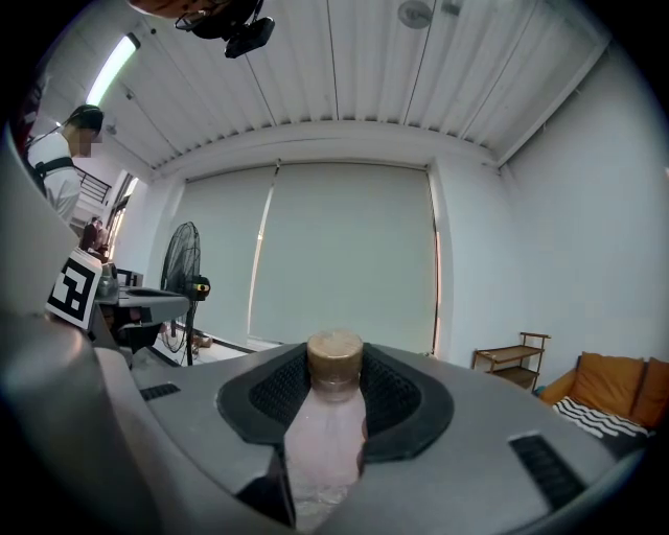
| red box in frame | No. |
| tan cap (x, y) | (335, 358) |
